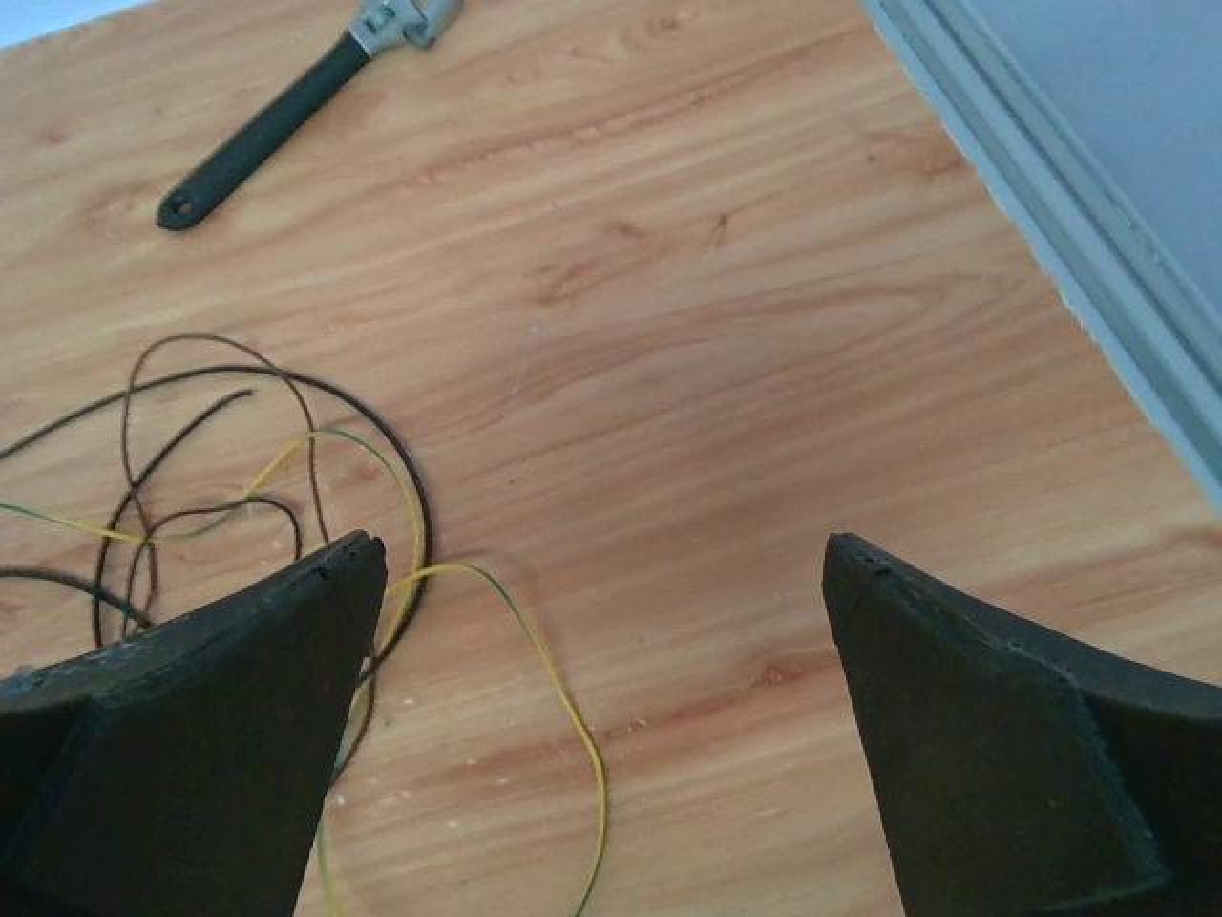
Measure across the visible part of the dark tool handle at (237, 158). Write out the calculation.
Physical size ≈ 13.0 cm
Endpoints: (164, 226), (360, 45)
Size in the image = √((360 − 164)² + (226 − 45)²) = 267 px
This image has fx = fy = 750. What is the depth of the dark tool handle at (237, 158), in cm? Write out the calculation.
Depth = focal length × physical size ÷ size in the image = 750 × 13.0 ÷ 267 = 36.5 cm
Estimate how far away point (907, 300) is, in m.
0.273
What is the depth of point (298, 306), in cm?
31.1
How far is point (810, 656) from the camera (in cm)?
22.7
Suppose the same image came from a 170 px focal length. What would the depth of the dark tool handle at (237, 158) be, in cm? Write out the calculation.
Depth = focal length × physical size ÷ size in the image = 170 × 13.0 ÷ 267 = 8.3 cm
